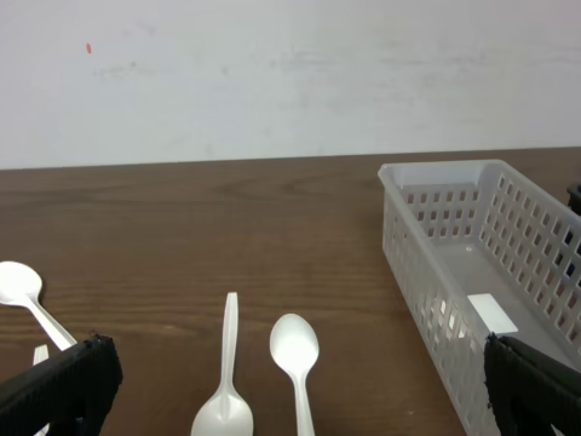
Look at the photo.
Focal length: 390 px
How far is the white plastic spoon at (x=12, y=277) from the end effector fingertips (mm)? Something like 383 mm.
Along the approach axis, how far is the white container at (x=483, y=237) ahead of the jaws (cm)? It's 29.4 cm.
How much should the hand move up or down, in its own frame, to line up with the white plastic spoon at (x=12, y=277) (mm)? Go 140 mm down.
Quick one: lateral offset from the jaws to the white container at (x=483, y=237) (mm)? Estimate: 197 mm right.
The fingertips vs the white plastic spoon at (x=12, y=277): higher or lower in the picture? The fingertips are lower in the picture.
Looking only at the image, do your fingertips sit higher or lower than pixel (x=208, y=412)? In the image, the fingertips appear higher than pixel (x=208, y=412).
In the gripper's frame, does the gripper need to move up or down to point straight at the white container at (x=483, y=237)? You'd move down.
